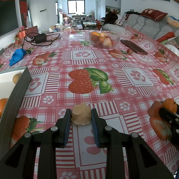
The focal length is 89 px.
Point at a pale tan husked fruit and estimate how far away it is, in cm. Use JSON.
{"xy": [81, 115], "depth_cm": 10.4}
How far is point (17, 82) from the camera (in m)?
0.130
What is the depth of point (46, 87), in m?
0.168
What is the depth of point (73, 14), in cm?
420.4
